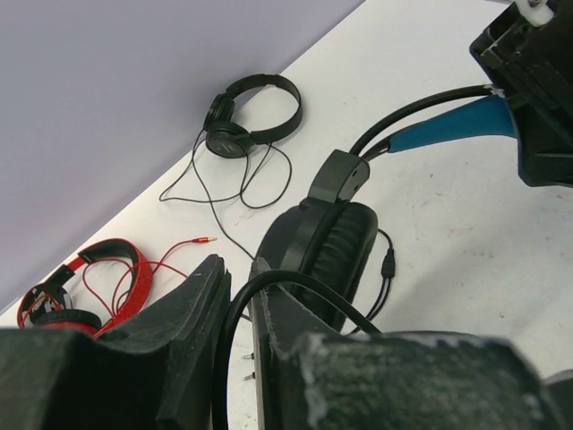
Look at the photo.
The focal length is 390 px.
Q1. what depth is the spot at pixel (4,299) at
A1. 635 mm

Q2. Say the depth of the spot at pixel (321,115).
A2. 628 mm

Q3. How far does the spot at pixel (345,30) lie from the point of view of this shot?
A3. 728 mm

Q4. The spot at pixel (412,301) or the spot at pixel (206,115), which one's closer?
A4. The spot at pixel (412,301)

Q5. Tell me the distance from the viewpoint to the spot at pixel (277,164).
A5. 604 mm

